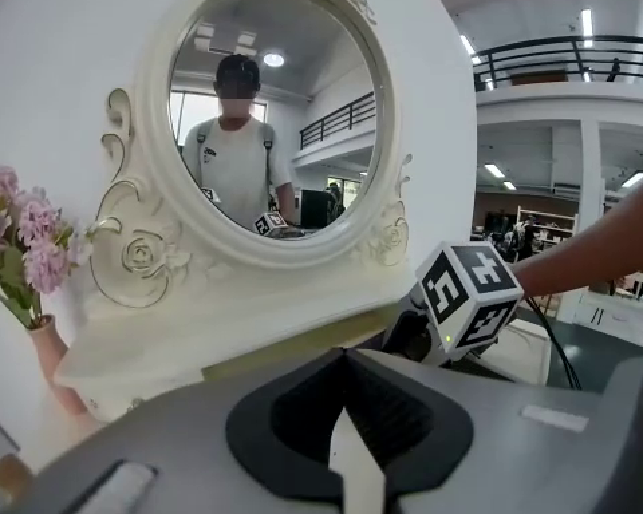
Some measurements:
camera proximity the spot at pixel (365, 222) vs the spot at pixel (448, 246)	the spot at pixel (448, 246)
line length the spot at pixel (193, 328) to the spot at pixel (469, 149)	1.20 meters
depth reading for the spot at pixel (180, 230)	0.26 meters
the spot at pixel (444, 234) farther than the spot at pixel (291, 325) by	0.45 meters
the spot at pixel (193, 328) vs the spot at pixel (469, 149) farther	the spot at pixel (469, 149)
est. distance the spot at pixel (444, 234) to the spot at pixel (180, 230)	0.84 meters
